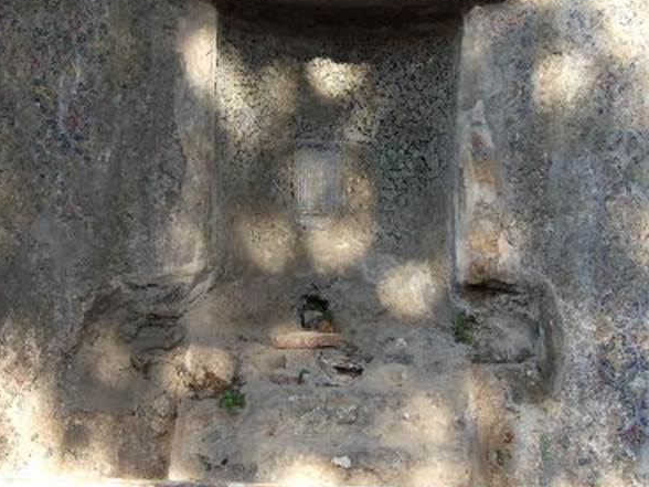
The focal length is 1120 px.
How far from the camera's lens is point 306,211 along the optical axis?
17.3 ft

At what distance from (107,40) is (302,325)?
155cm

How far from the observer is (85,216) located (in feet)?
14.6

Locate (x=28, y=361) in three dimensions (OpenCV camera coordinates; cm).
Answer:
(-113, 45, 428)

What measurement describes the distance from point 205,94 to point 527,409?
1889 millimetres

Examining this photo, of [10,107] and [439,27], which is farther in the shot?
[439,27]

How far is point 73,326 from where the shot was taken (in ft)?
14.6

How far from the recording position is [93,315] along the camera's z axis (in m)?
4.55

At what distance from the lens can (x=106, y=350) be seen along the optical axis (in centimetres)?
464

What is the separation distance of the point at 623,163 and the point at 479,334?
101 centimetres

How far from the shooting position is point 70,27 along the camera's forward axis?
4376 mm

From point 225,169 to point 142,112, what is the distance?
0.61 m

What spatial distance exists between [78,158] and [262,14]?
1.19 m

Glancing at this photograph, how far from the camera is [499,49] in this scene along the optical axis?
4.66 metres

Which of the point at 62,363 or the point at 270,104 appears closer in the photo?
the point at 62,363

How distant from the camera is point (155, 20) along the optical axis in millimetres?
4668

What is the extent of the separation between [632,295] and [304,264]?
1.61m

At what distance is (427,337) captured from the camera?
496cm

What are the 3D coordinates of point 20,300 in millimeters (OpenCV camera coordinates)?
(-1149, 216, 4254)

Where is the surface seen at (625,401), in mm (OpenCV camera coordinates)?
(1145, 600, 4289)
